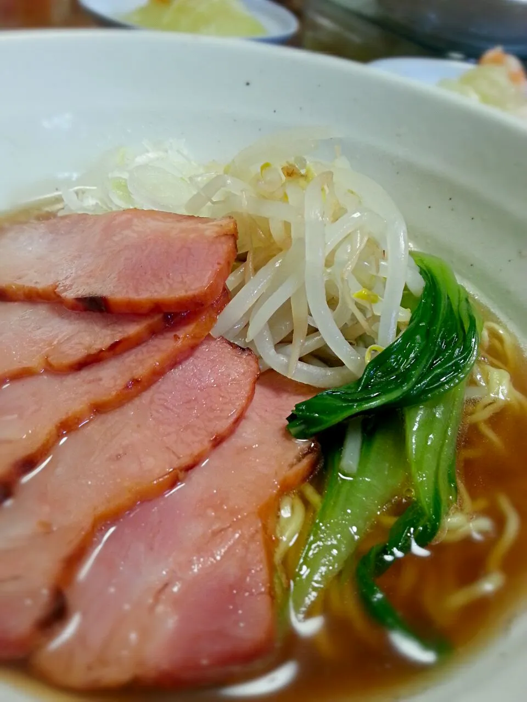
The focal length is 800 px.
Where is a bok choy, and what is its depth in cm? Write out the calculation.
Pixel: (387, 458)
Endpoints: (300, 615), (446, 267)
Span in the image = sqrt((446 - 300)**2 + (615 - 267)**2) = 377 px
Real span ~ 8.7 cm
Distance from the camera = focal length * real span / span in the image = 800 * 8.7 / 377 = 18.5 cm
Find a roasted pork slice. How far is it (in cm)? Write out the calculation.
Pixel: (187, 565)
Endpoints: (91, 689), (313, 391)
Span in the image = sqrt((313 - 91)**2 + (689 - 391)**2) = 372 px
Real span ~ 7.3 cm
Distance from the camera = focal length * real span / span in the image = 800 * 7.3 / 372 = 15.7 cm
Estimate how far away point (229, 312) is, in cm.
19.9
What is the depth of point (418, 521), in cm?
17.3
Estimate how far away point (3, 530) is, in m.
0.16
